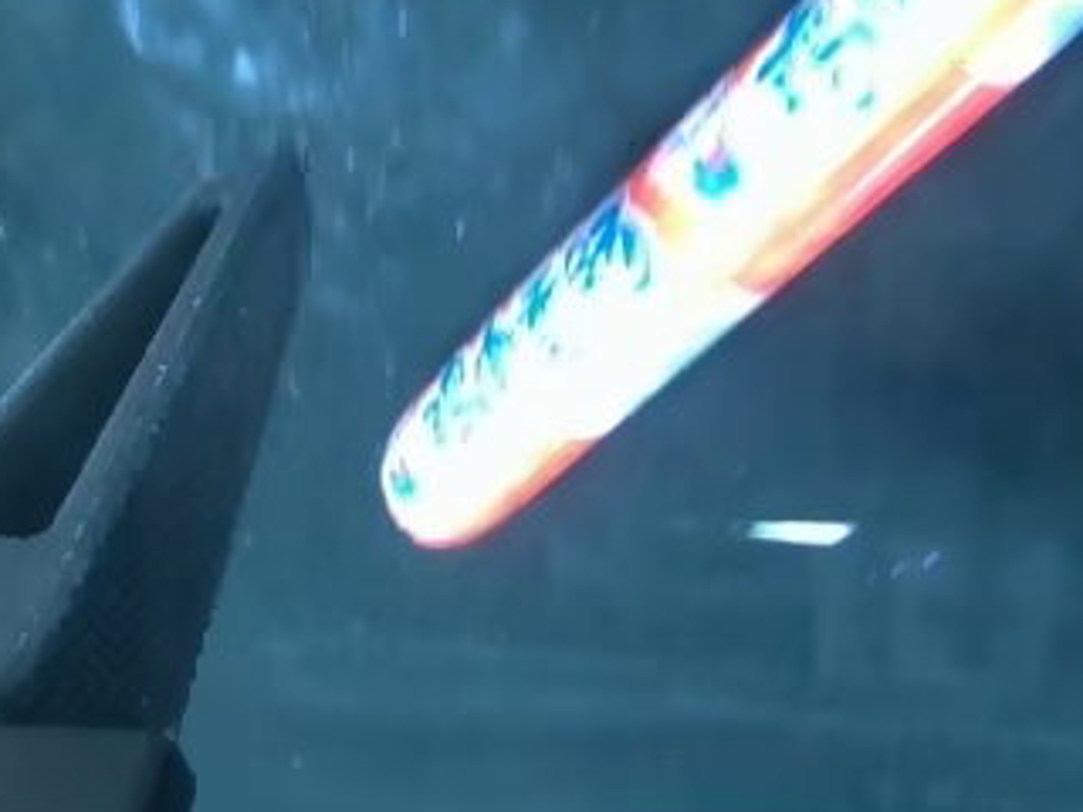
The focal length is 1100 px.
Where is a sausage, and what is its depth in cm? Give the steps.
Pixel: (783, 157)
Edges: (722, 78), (855, 222)
Span in the image = sqrt((855 - 722)**2 + (222 - 78)**2) = 196 px
Real span ~ 2.8 cm
Depth = focal length * real span / span in the image = 1100 * 2.8 / 196 = 15.7 cm
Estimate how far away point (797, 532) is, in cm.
22.8
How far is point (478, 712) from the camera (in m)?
0.281
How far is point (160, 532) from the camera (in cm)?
8.9
